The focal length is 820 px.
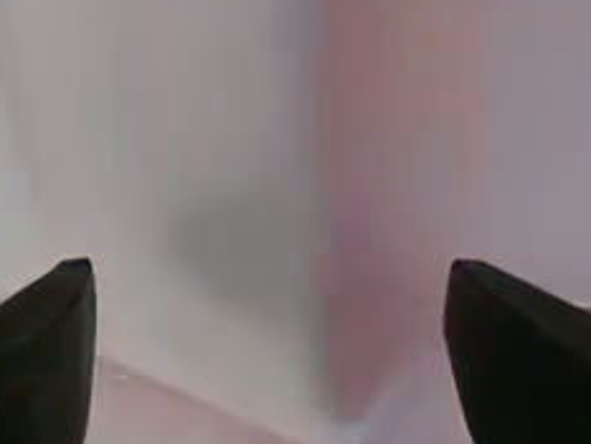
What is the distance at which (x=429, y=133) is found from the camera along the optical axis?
144 mm

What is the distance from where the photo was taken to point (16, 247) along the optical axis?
0.570 ft

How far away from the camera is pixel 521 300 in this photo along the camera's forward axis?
0.091m

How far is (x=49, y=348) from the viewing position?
8.7 cm

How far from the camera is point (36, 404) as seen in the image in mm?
83

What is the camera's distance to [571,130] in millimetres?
140

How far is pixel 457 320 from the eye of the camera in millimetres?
100

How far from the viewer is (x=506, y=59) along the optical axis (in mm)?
136
